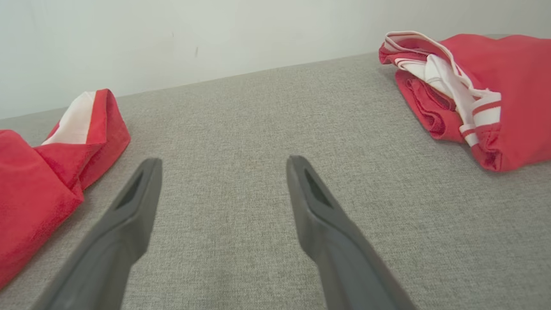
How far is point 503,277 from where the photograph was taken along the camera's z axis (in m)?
0.163

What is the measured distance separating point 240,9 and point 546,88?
430 millimetres

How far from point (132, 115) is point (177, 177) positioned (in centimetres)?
15.2

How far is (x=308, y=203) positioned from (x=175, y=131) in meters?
0.237

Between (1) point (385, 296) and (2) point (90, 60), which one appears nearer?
(1) point (385, 296)

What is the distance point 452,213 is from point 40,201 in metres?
0.261

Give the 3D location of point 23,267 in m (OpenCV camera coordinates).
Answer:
(-0.166, 0.075, 0.185)

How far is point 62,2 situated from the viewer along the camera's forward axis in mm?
492

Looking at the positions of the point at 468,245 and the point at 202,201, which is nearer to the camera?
the point at 468,245

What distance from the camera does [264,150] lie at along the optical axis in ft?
0.838

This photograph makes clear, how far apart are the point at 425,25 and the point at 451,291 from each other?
517mm

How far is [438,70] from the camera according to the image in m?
0.274

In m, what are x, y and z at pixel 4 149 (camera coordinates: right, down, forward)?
(-0.208, -0.004, 0.214)

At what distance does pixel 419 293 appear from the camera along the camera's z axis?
160 millimetres

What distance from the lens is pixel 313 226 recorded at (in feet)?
0.284

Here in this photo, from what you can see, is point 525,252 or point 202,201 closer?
point 525,252

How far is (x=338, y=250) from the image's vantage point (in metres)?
0.078

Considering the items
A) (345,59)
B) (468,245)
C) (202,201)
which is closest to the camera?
(468,245)

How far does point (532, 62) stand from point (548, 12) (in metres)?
0.433

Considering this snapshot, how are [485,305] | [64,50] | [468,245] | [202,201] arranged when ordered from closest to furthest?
[485,305] < [468,245] < [202,201] < [64,50]

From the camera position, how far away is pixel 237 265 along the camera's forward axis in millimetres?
177

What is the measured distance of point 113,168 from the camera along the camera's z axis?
0.259 metres

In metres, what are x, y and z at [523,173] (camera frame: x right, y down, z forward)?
(0.156, 0.012, 0.213)
